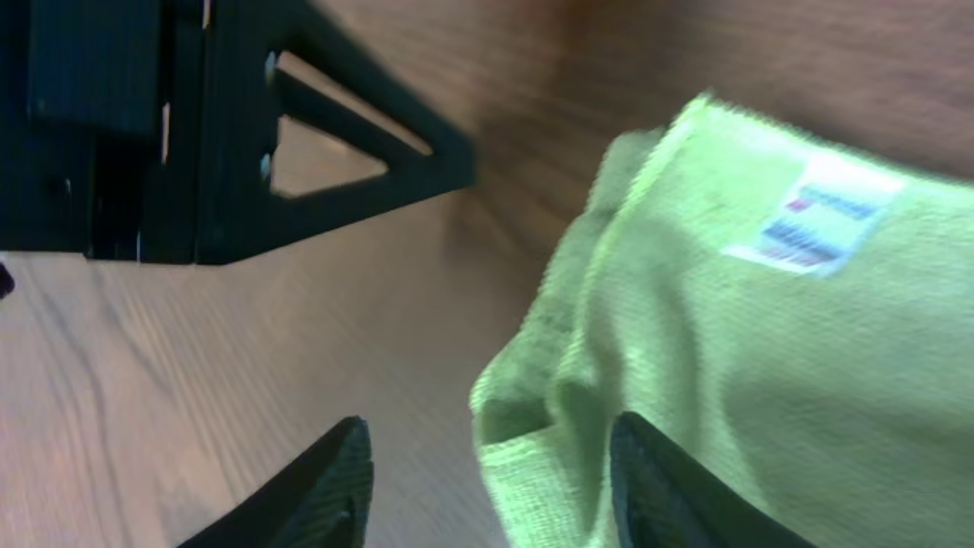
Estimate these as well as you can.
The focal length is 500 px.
the green cloth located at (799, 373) range from camera: 0.109 metres
sideways move to the green cloth: right by 0.070 metres
